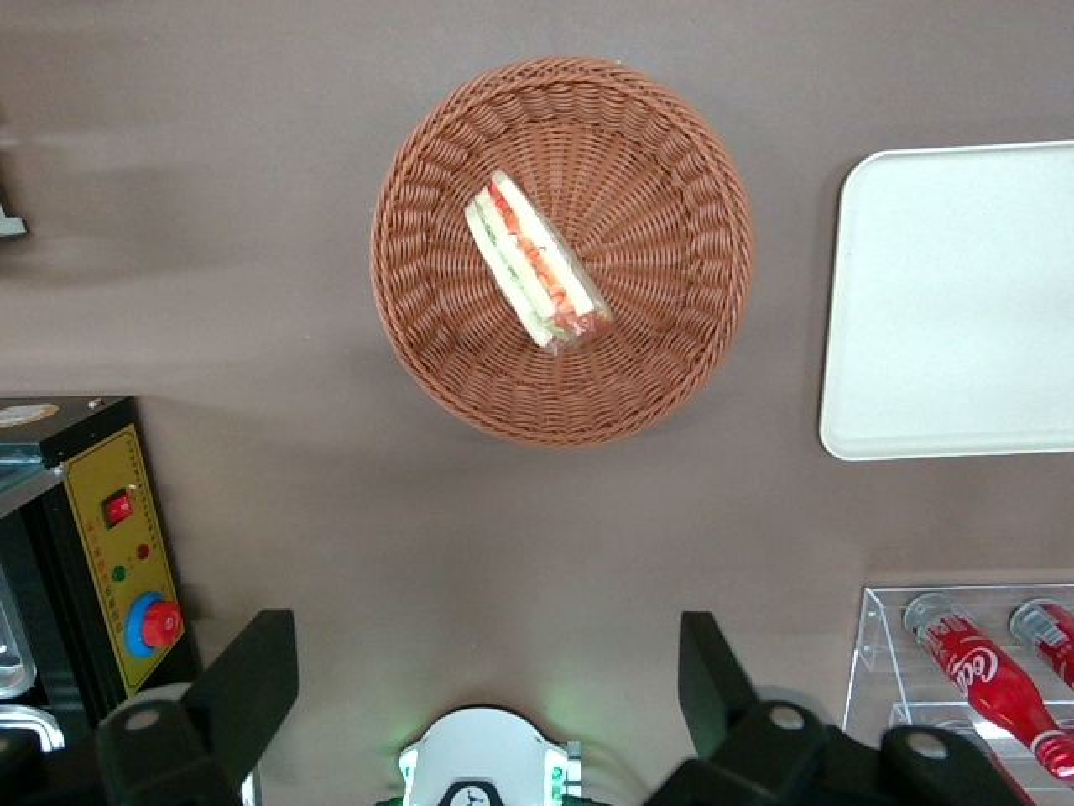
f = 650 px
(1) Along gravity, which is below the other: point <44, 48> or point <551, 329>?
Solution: It's point <44, 48>.
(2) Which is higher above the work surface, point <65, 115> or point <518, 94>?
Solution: It's point <518, 94>.
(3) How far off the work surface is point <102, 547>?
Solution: Its height is 97 millimetres.
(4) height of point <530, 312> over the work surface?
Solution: It's 117 millimetres up.
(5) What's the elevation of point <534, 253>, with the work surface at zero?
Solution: It's 92 millimetres up.
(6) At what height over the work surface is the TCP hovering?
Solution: The drop is 426 millimetres.
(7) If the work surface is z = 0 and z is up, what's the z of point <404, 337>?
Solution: It's 56 millimetres up.
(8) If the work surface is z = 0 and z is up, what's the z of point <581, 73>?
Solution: It's 60 millimetres up.
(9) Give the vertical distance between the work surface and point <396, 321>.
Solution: Its height is 57 millimetres.
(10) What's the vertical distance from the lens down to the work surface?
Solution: The camera is at 563 millimetres.
